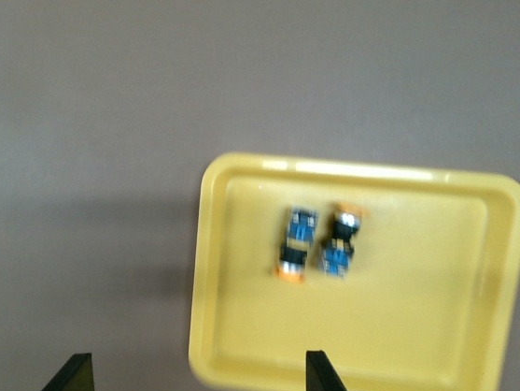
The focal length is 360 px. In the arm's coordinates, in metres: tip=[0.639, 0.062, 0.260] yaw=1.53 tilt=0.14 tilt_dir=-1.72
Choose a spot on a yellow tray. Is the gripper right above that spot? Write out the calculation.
Yellow tray: pixel (411, 329)
Spot straight below the gripper: (243, 254)
Error right in the image ≈ 0.192 m
Error up in the image ≈ -0.085 m
Image right, in the arm's axes = (cos(yaw), sin(yaw)) = (cos(1.53), sin(1.53)) = (0.041, 0.999)
Image up, in the arm's axes = (-sin(yaw), cos(yaw)) = (-0.999, 0.041)
Move = error right * image right + error up * image up = 0.192 * (0.041, 0.999) + (-0.085) * (-0.999, 0.041) = (0.093, 0.188) m
Target = tip + move = (0.639, 0.062) + (0.093, 0.188) = (0.732, 0.250) m
Length of the move = sqrt(0.093^2 + 0.188^2) = 0.210 m
Lined up (within 0.02 m)? 0.210 >= 0.02, so no
